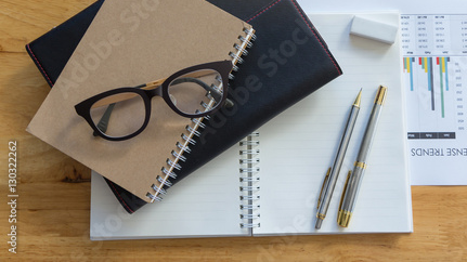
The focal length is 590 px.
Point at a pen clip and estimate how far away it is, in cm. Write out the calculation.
Location: (340, 205)
Edge pixels: (340, 225), (348, 171)
Size in pixels = sqrt((348 - 340)^2 + (225 - 171)^2) = 55 px
Real size ≈ 5.3 cm
Distance from the camera = focal length * real size / size in pixels = 590 * 5.3 / 55 = 56.9 cm
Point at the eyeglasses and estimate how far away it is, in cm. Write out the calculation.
Location: (173, 91)
Edge pixels: (87, 120), (226, 79)
Size in pixels = sqrt((226 - 87)^2 + (120 - 79)^2) = 145 px
Real size ≈ 13.5 cm
Distance from the camera = focal length * real size / size in pixels = 590 * 13.5 / 145 = 54.9 cm
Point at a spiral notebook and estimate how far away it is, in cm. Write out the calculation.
Location: (289, 164)
Edge pixels: (92, 237), (402, 107)
Size in pixels = sqrt((402 - 92)^2 + (237 - 107)^2) = 336 px
Real size ≈ 33.0 cm
Distance from the camera = focal length * real size / size in pixels = 590 * 33.0 / 336 = 57.9 cm
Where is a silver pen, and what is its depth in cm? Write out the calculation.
Location: (360, 162)
Edge pixels: (340, 225), (384, 87)
Size in pixels = sqrt((384 - 340)^2 + (225 - 87)^2) = 145 px
Real size ≈ 14.1 cm
Distance from the camera = focal length * real size / size in pixels = 590 * 14.1 / 145 = 57.4 cm
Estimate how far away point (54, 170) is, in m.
0.590
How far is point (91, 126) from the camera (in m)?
0.534
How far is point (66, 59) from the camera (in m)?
0.565
